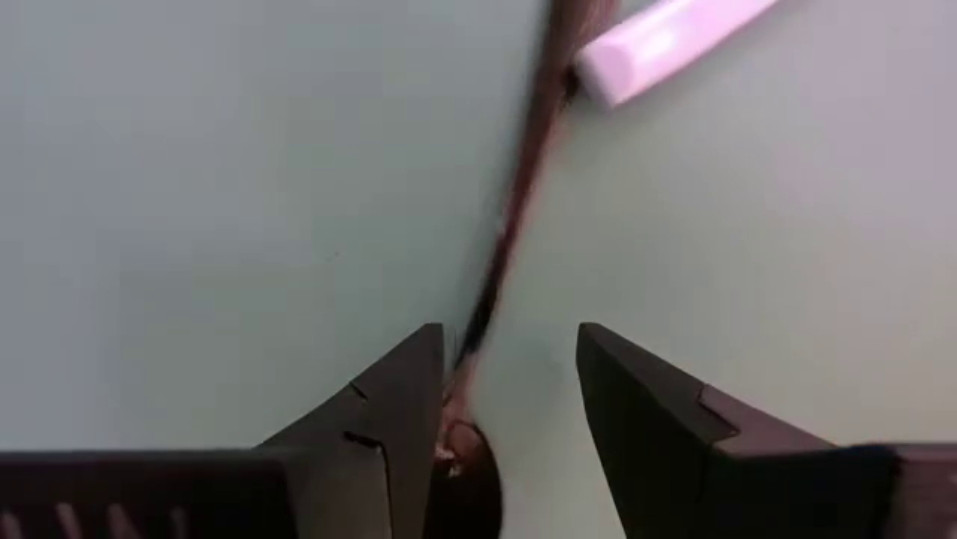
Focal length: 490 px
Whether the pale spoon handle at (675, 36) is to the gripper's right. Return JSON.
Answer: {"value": true}
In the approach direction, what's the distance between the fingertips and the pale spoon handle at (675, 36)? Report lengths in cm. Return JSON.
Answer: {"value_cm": 1.9}
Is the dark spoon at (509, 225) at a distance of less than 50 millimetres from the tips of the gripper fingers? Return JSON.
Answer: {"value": true}
